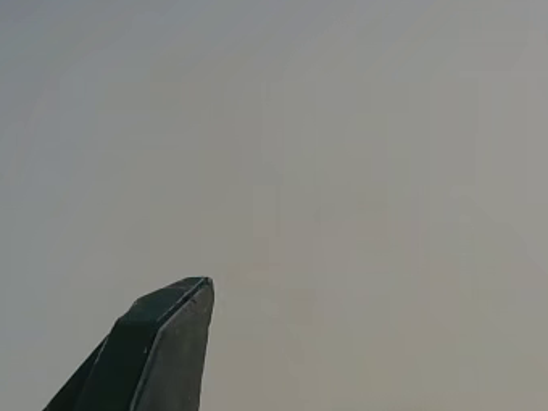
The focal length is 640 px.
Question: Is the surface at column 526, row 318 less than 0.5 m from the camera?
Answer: yes

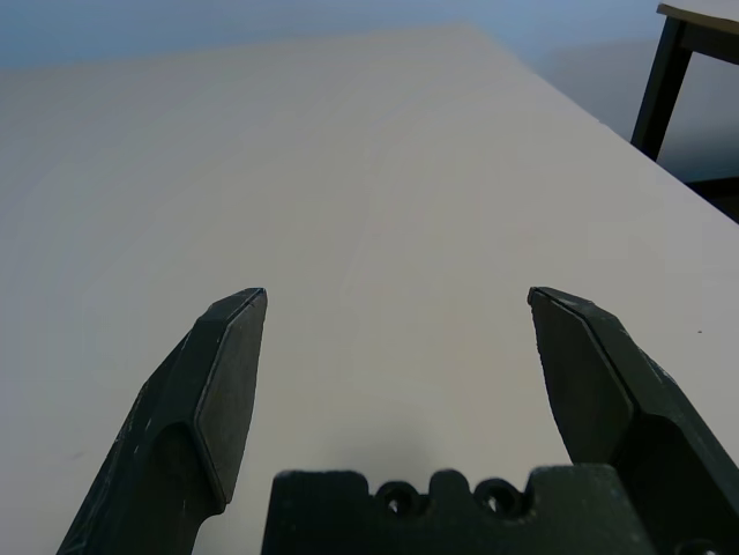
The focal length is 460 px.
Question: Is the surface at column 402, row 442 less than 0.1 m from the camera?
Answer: no

